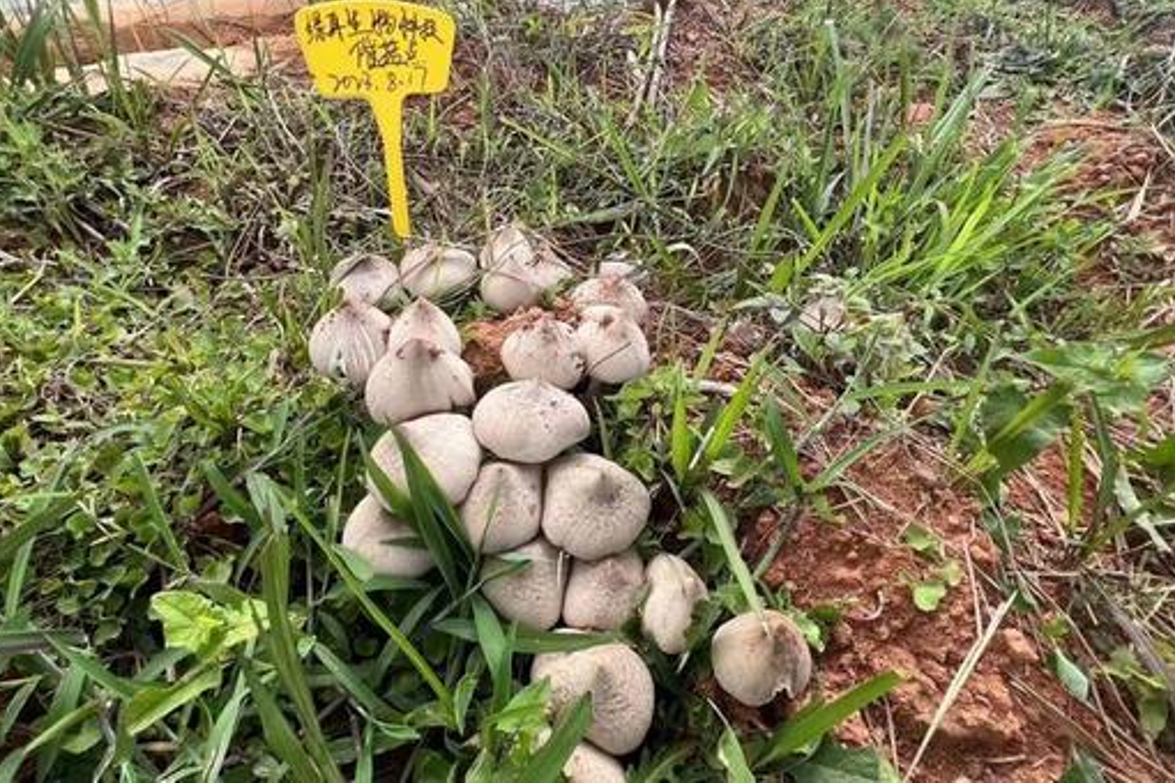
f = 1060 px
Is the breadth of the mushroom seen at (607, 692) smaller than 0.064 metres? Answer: yes
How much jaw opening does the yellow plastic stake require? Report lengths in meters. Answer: 0.087 metres
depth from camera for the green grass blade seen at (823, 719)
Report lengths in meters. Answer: 0.426 metres
